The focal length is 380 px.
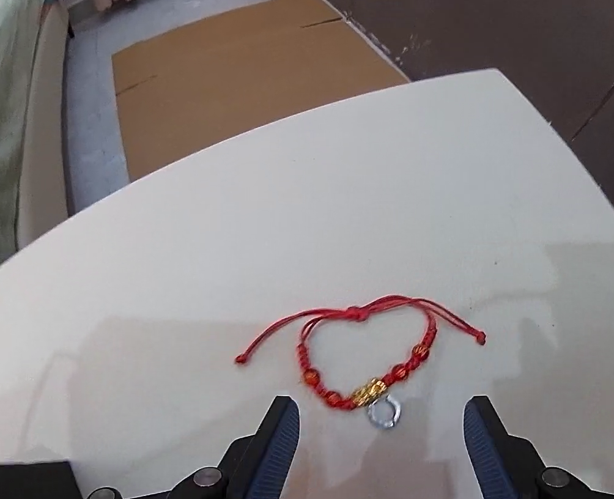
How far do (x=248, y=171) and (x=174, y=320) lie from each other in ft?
0.269

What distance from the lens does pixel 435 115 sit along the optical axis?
20.7 cm

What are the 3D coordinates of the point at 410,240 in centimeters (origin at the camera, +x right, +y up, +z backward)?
(4.8, 0.5, -17.2)

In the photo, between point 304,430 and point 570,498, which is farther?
point 304,430

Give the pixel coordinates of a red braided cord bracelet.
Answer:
(370,353)

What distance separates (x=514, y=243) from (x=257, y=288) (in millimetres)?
128

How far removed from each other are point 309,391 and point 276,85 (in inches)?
33.36

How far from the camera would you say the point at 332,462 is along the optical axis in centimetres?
13.2

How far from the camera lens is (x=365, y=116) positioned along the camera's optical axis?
206mm

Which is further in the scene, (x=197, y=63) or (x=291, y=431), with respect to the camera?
(x=197, y=63)

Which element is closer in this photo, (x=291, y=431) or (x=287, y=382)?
(x=291, y=431)

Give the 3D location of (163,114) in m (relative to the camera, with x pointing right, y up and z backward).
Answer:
(-0.355, 0.332, -0.828)

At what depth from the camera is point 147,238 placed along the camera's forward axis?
176mm

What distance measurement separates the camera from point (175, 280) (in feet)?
0.545

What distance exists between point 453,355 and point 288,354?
0.071 metres

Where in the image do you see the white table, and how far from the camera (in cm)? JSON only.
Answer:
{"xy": [254, 224], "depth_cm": 17.7}

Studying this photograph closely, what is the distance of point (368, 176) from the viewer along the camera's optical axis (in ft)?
0.616

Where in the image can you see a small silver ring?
[386,415]

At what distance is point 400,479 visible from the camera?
5.00 inches

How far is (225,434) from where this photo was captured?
137 millimetres
